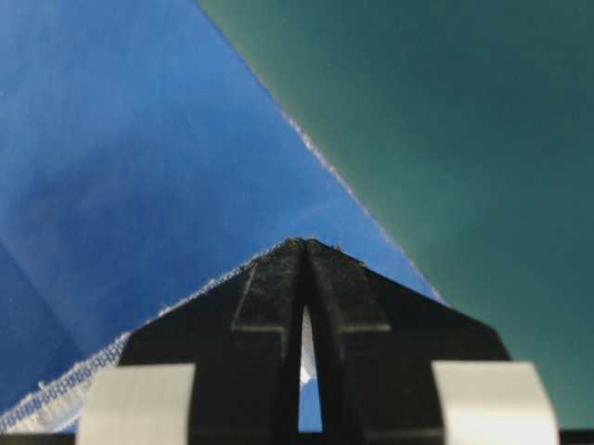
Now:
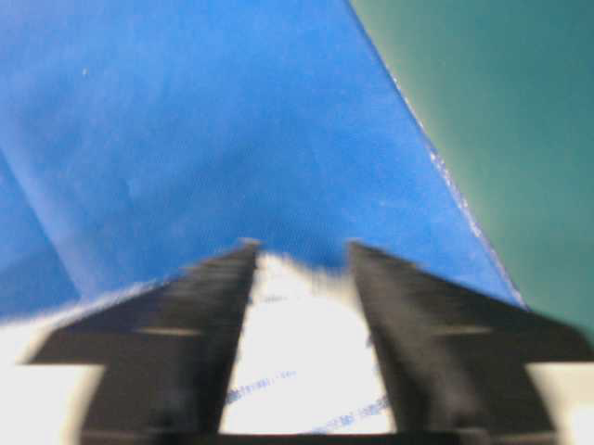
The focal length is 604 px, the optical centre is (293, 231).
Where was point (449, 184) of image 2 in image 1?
[301, 132]
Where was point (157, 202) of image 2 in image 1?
[66, 181]
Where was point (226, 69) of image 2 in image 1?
[109, 73]
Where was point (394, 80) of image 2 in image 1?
[245, 60]
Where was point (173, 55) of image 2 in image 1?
[65, 69]
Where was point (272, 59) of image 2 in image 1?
[145, 60]
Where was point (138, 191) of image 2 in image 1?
[50, 175]
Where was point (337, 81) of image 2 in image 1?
[199, 68]
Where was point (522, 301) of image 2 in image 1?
[372, 213]
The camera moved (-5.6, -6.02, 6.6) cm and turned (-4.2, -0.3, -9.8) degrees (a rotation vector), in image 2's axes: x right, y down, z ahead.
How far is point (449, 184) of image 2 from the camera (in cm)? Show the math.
Same point in image 1: (301, 132)
Lens distortion: small
With the camera's turn undone = (301, 132) rotated by (4.2, 0.3, 9.8) degrees = (325, 89)
Disparity in x = 325 − 449 = -124 px
Pixels from centre = 325 − 293 = 32 px
Depth = (focal length × move right − pixels from centre × move ahead) ÷ disparity = (604 × (-5.6) − 32 × 6.6) ÷ (-124) = (-3382.4 − 211.2) ÷ (-124) = -3593.6 ÷ (-124) = 29.0 cm
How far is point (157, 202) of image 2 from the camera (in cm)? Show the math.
Same point in image 1: (66, 181)
Lens distortion: small
With the camera's turn undone = (66, 181) rotated by (4.2, 0.3, 9.8) degrees = (83, 98)
Disparity in y = 98 − 202 = -104 px
Pixels from centre = 98 − 231 = -133 px
Depth = (focal length × move down − pixels from centre × move ahead) ÷ disparity = (604 × (-6.02) − (-133) × 6.6) ÷ (-104) = (-3636.08 − (-877.8)) ÷ (-104) = -2758.28 ÷ (-104) = 26.5 cm
